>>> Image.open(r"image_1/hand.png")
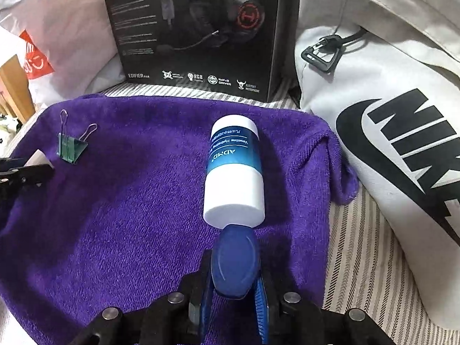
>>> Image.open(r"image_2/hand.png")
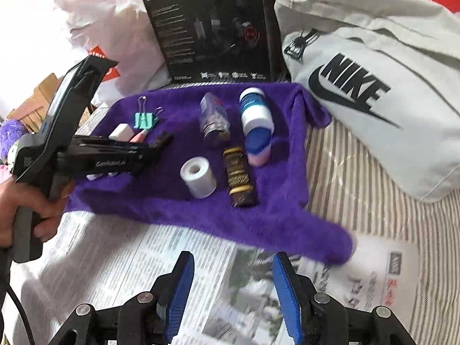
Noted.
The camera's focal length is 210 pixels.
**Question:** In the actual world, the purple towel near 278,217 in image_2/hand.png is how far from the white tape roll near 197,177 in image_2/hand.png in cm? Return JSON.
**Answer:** {"answer_cm": 8.3}

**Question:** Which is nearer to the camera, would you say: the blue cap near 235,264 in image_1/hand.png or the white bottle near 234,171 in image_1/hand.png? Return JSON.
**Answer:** {"answer": "blue cap"}

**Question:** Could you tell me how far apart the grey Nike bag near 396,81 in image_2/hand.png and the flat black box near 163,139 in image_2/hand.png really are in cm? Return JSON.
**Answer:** {"answer_cm": 28.0}

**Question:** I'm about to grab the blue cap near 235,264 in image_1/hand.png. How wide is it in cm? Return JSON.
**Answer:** {"answer_cm": 2.2}

